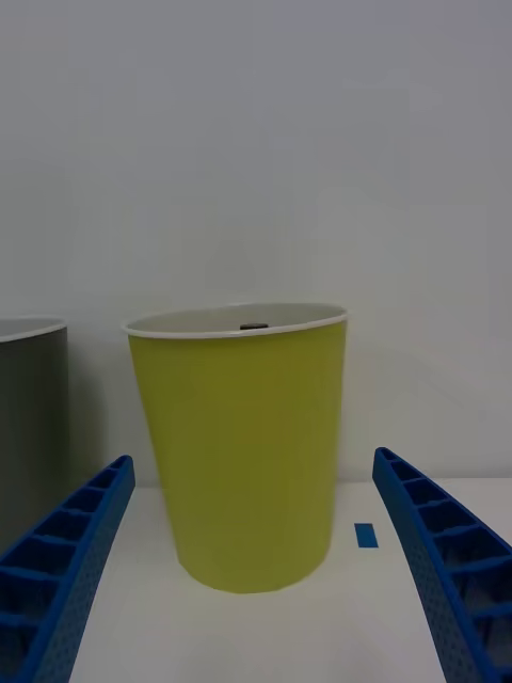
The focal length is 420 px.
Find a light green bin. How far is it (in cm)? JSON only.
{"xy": [248, 448], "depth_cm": 32.6}
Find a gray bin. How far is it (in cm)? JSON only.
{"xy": [28, 428], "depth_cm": 37.5}
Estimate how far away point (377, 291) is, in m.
0.48
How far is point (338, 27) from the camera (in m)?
0.42
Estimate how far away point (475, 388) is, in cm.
50.3
